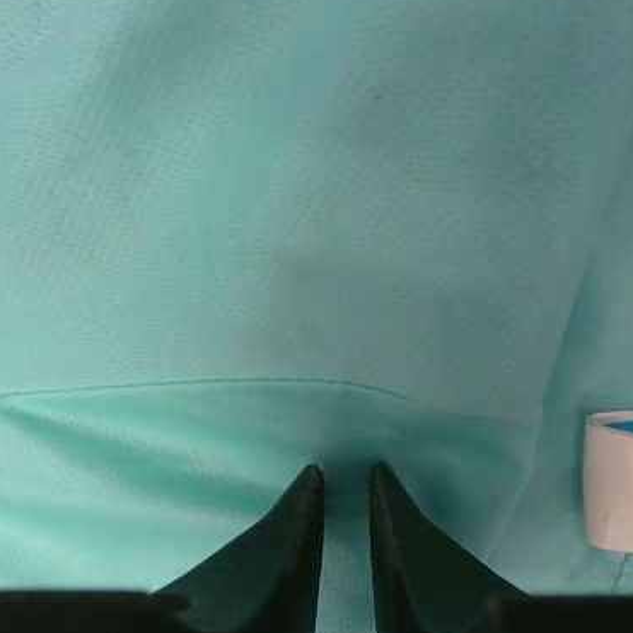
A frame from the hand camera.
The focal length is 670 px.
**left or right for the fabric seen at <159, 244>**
left

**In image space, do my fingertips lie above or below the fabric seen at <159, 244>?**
below

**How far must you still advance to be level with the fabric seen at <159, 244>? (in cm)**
around 2.6 centimetres

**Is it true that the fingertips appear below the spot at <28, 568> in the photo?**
no

